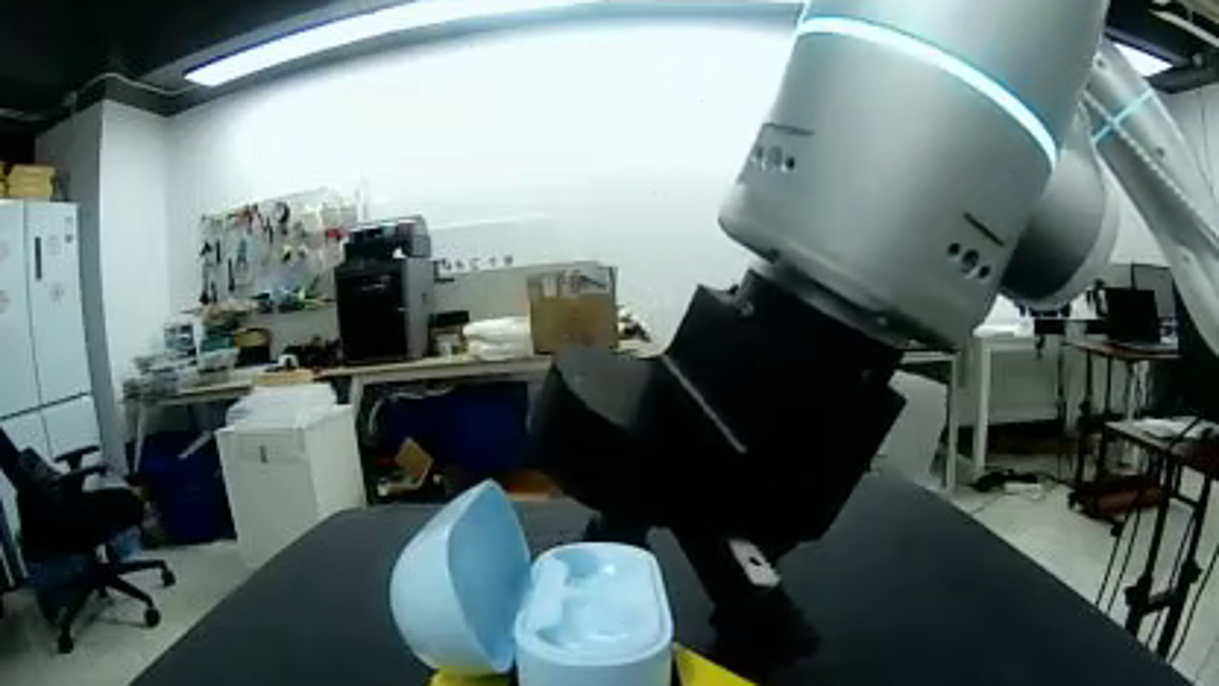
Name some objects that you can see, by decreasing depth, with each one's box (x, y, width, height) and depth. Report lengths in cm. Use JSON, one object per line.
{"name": "black coffee machine", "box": [334, 217, 100, 147], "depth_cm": 255.4}
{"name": "blue bin", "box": [138, 431, 96, 114], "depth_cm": 248.9}
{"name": "cardboard box", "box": [527, 267, 91, 88], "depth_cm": 242.2}
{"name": "white cabinet", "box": [217, 405, 149, 164], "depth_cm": 202.5}

